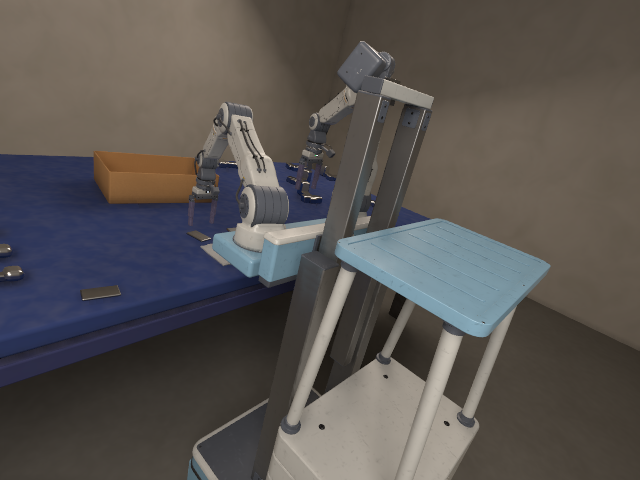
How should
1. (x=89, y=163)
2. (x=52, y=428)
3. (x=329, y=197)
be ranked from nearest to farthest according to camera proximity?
(x=52, y=428)
(x=89, y=163)
(x=329, y=197)

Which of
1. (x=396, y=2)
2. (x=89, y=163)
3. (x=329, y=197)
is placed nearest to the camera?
(x=89, y=163)

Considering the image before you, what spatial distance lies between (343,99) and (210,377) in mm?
1441

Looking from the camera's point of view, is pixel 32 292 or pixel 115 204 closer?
pixel 32 292

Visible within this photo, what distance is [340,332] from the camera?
115.6cm

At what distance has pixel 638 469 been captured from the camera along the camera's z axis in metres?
1.855

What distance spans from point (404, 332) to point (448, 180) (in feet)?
7.007

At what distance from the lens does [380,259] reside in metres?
0.668

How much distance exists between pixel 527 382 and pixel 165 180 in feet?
8.126

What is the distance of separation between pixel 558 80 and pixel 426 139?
130.9 centimetres

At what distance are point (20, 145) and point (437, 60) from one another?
156.17 inches

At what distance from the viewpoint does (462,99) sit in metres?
3.769

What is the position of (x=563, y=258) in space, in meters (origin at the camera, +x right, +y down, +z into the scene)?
(2.297, 0.174, 3.362)

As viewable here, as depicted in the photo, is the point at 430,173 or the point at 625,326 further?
the point at 430,173

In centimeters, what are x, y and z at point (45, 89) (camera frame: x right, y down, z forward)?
(-210.3, -115.3, 273.1)

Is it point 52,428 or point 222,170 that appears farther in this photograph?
point 222,170

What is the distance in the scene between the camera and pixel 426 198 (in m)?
4.188

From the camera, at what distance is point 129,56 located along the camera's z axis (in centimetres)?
303.6

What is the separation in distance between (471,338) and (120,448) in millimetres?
2295

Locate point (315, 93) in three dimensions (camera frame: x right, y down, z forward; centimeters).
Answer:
(-6.0, -193.9, 471.8)

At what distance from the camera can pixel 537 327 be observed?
306.1 centimetres

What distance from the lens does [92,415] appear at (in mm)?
1462

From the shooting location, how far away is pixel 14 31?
2484mm
